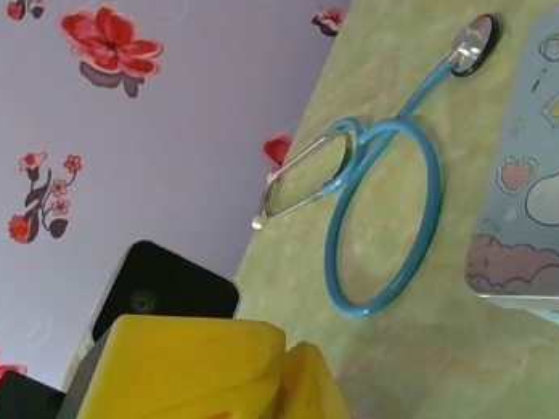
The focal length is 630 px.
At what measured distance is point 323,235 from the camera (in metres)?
0.545

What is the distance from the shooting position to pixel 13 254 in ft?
2.205

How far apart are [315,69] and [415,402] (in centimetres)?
51.9

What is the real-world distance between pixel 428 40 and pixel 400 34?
0.057 metres

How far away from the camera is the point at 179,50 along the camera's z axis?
28.69 inches

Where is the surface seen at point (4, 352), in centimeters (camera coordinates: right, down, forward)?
(-30.9, 16.0, 67.3)

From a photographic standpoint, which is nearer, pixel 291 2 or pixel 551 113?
pixel 551 113

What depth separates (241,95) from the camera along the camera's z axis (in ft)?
2.491

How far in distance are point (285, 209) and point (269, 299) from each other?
0.313ft

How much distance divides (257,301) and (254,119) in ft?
0.828

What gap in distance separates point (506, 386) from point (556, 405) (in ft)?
0.100

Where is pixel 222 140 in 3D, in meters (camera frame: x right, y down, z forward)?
(-0.069, -0.083, 0.752)

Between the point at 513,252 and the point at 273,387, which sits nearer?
the point at 273,387

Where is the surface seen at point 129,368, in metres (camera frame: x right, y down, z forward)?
(-0.027, 0.029, 0.111)

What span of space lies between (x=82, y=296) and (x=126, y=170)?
0.153 metres

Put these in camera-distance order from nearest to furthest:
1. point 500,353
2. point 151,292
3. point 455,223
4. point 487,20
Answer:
point 151,292 → point 500,353 → point 455,223 → point 487,20

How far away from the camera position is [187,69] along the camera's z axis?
73.4 cm

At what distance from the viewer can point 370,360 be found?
413 mm

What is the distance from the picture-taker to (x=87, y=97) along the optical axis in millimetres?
693

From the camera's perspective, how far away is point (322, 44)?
79.5cm

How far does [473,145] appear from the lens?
16.19 inches

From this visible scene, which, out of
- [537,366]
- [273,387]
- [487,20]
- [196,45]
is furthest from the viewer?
[196,45]

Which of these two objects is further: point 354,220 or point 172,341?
point 354,220
